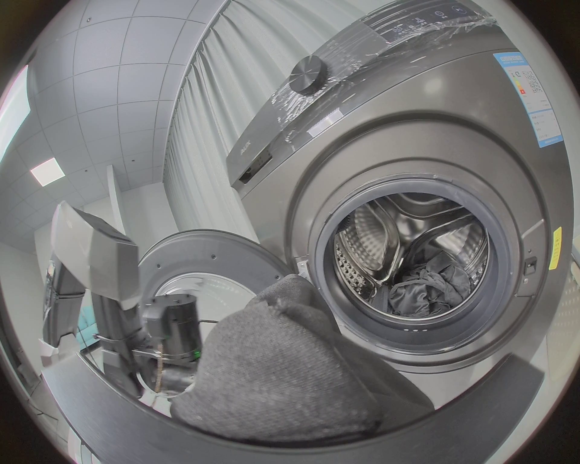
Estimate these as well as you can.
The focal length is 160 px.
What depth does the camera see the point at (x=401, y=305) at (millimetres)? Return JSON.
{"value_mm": 325}
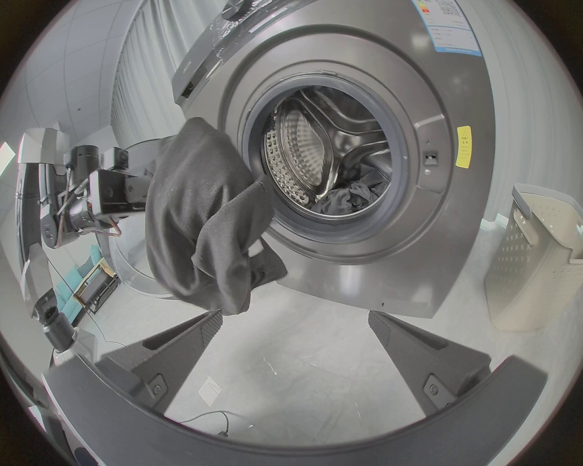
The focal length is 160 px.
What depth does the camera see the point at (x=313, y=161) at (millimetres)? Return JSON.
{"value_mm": 558}
